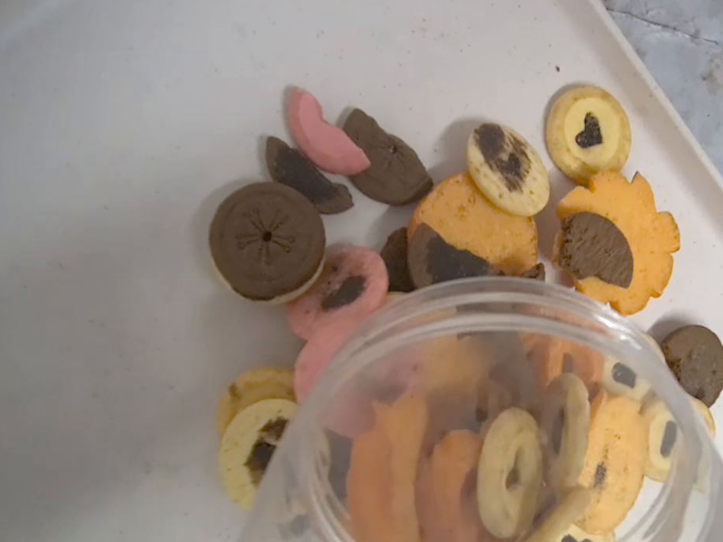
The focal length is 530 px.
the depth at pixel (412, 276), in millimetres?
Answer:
157 millimetres from the camera.
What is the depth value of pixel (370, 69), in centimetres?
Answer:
Roughly 17.6 centimetres.
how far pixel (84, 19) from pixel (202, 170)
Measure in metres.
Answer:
~0.044 metres
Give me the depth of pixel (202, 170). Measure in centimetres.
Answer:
I'd estimate 17.0 centimetres.
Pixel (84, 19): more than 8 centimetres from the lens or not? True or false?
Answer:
true
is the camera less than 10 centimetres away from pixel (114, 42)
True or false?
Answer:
false
